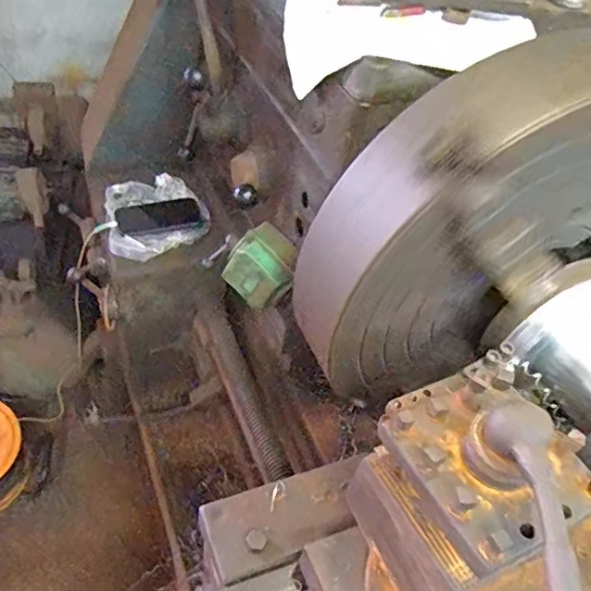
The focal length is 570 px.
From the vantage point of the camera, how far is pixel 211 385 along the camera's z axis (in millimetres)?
1097

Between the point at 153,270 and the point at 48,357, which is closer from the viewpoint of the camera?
the point at 153,270

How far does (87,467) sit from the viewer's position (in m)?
1.414

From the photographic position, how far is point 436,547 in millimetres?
478

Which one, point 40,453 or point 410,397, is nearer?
point 410,397

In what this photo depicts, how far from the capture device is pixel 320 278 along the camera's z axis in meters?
0.591

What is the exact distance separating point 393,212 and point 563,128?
0.153m

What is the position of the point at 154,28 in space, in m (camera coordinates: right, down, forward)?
(-0.276, -0.516, 1.117)

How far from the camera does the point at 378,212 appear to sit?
0.531 m

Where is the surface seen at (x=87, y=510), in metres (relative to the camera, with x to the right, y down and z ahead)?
(-0.525, 0.544, 1.366)

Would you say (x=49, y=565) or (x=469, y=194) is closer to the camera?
(x=469, y=194)

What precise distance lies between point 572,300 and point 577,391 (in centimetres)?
8.9

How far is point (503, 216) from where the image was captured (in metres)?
0.519

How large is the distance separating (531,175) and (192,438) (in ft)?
2.824

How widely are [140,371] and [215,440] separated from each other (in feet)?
0.696

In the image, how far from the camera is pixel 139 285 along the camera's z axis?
41.14 inches

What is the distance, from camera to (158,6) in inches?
43.00

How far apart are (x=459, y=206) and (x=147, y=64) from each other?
85.6 cm

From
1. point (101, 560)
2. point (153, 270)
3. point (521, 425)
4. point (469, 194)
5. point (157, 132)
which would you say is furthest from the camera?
point (101, 560)

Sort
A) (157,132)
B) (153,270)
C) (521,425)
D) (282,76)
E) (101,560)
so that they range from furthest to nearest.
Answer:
(101,560), (157,132), (153,270), (282,76), (521,425)

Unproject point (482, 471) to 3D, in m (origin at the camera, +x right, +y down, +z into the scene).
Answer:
(0.145, 0.138, 0.442)

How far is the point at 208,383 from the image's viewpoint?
3.598 feet

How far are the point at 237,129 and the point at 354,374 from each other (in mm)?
505
